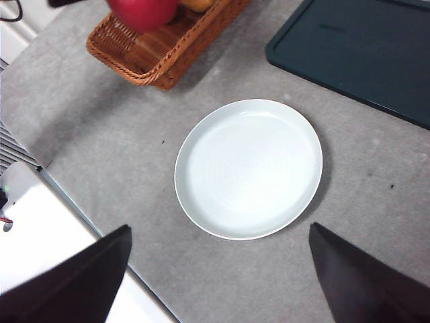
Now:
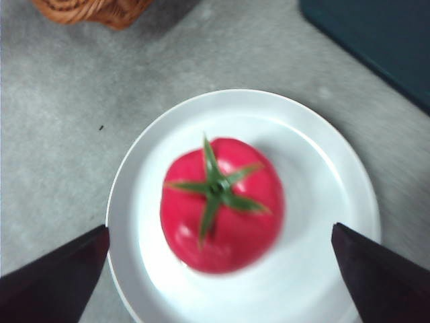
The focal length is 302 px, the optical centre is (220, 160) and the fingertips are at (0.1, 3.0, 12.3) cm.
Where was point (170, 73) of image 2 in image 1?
[200, 105]
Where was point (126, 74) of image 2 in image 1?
[174, 111]
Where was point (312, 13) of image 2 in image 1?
[273, 59]
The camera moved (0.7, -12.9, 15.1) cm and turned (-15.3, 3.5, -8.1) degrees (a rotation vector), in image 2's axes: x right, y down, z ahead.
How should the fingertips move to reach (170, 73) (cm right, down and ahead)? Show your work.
Same point in image 1: (200, 105)
Lens distortion: small
Without the rotation = (200, 105) rotated by (15.3, -3.5, 8.1) degrees = (193, 11)
Shift in y = 11 - 73 = -62 px
Pixels from centre = 11 - 160 = -149 px
Depth = (focal length * move down - pixels from centre * move ahead) / shift = (302 * (-12.9) - (-149) * 15.1) / (-62) = (-3895.8 - (-2249.9)) / (-62) = -1645.9 / (-62) = 26.5 cm
Right of the camera = (x - centre x) * depth / focal length = (170 - 220) * 26.5 / 302 = -4.4 cm
Down from the camera = (y - centre y) * depth / focal length = (73 - 160) * 26.5 / 302 = -7.6 cm
From the fingertips = (right, down, depth) - fingertips = (-4.4, -7.6, 26.5) - (0.1, 3.0, 12.3) = (-4.5, -10.6, 14.2) cm
Would closing now pinch that exact spot? no
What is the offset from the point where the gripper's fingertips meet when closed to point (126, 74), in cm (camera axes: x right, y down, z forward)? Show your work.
Same point in image 1: (174, 111)
Lens distortion: small
Without the rotation = (174, 111) rotated by (15.3, -3.5, 8.1) degrees = (164, 13)
Shift in y = 13 - 74 = -61 px
Pixels from centre = 13 - 160 = -147 px
Depth = (focal length * move down - pixels from centre * move ahead) / shift = (302 * (-12.9) - (-147) * 15.1) / (-61) = (-3895.8 - (-2219.7)) / (-61) = -1676.1 / (-61) = 27.5 cm
Right of the camera = (x - centre x) * depth / focal length = (126 - 220) * 27.5 / 302 = -8.6 cm
Down from the camera = (y - centre y) * depth / focal length = (74 - 160) * 27.5 / 302 = -7.8 cm
From the fingertips = (right, down, depth) - fingertips = (-8.6, -7.8, 27.5) - (0.1, 3.0, 12.3) = (-8.7, -10.8, 15.2) cm
Would closing now pinch that exact spot? no
